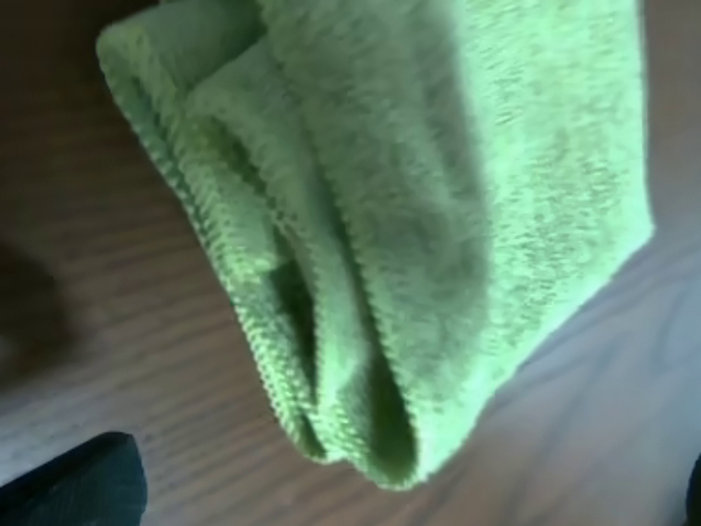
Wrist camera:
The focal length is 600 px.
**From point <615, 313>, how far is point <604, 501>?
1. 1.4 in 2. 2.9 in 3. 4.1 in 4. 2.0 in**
3

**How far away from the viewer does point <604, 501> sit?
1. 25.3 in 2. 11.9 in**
2

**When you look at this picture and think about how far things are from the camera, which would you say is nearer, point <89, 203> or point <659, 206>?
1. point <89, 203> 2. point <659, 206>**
1

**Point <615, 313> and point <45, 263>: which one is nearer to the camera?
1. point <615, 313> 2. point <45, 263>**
2

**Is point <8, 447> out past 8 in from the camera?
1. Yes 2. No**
2

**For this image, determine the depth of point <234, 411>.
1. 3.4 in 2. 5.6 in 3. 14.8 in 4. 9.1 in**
2

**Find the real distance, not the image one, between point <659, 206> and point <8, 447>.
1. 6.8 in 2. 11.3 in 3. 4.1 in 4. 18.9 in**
2

